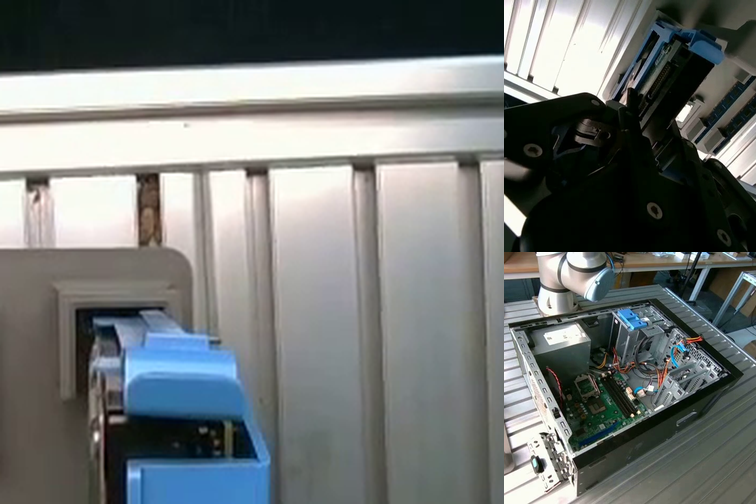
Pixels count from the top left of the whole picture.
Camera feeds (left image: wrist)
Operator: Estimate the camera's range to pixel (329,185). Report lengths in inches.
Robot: About 12.8 inches.
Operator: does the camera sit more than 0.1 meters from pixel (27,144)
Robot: Yes.
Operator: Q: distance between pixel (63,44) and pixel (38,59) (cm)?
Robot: About 4.0 centimeters.
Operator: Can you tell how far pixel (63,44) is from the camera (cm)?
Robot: About 112.3 centimeters.
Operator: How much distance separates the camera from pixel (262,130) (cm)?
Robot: About 32.0 centimeters.
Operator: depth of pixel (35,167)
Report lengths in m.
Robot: About 0.302 meters.
